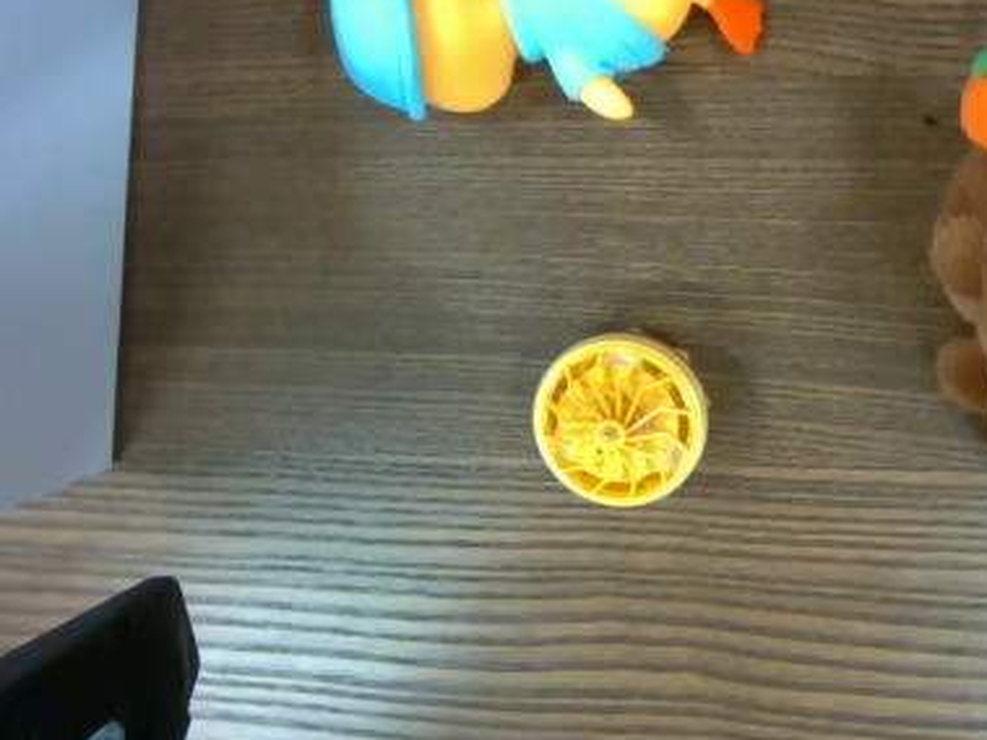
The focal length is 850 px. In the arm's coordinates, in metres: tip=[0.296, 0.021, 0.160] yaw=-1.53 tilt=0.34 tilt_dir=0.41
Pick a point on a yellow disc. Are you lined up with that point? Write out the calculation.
Yellow disc: at (621, 397)
Where the gripper would land: (687, 378)
Offset right in the picture ≈ -0.019 m
Offset up in the picture ≈ -0.007 m
Picture right, in the arm's axes = (cos(yaw), sin(yaw)) = (cos(-1.53), sin(-1.53)) = (0.041, -0.999)
Picture up, in the arm's axes = (-sin(yaw), cos(yaw)) = (0.999, 0.041)
Move = offset right × picture right + offset up × picture up = -0.019 × (0.041, -0.999) + (-0.007) × (0.999, 0.041) = (-0.008, 0.019) m
Target = tip + move = (0.296, 0.021) + (-0.008, 0.019) = (0.288, 0.040) m
Distance to move = √((-0.008)² + 0.019²) = 0.021 m
Lined up (within 0.02 m)? 0.021 ≥ 0.02, so no
